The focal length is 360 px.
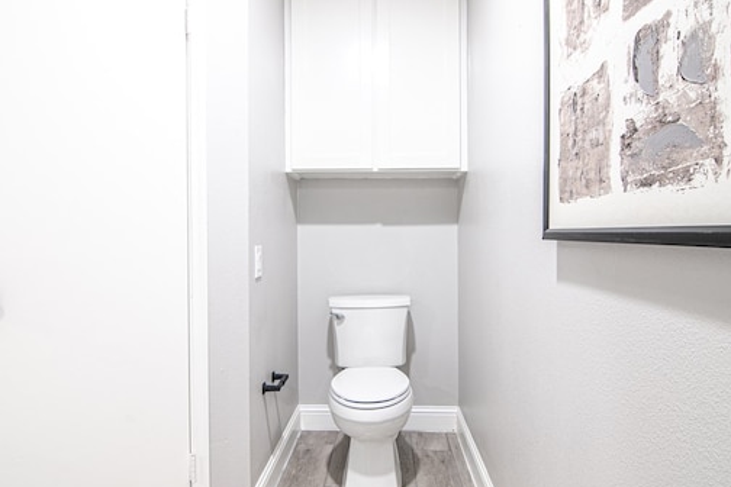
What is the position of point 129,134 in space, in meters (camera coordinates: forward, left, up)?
(1.13, 0.73, 0.34)

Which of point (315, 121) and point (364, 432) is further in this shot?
point (315, 121)

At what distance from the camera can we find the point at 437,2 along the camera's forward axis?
1.86 m

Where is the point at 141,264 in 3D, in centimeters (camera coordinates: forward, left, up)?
(116, 71, -6)

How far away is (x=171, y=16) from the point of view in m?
1.20

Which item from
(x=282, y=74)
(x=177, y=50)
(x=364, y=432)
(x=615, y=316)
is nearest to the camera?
(x=615, y=316)

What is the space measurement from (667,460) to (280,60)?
1980mm

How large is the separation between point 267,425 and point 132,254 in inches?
35.9

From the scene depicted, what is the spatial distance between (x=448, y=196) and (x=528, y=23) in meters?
1.16

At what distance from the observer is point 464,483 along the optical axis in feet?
5.32

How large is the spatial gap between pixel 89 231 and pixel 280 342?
968mm

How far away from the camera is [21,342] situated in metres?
1.00

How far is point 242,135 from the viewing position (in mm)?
1347

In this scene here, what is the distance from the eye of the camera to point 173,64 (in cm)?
121

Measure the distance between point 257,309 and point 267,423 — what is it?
1.73 feet

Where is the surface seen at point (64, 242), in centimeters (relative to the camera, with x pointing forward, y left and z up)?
(104, 85, 0)

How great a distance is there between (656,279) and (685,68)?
0.96 ft

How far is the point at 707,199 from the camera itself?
0.43 meters

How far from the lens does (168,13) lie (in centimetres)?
119

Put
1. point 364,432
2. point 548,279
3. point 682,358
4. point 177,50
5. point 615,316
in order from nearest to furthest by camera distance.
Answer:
point 682,358
point 615,316
point 548,279
point 177,50
point 364,432

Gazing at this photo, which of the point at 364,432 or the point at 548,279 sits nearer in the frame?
the point at 548,279

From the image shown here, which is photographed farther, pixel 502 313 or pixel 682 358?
pixel 502 313

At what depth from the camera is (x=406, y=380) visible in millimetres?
1607
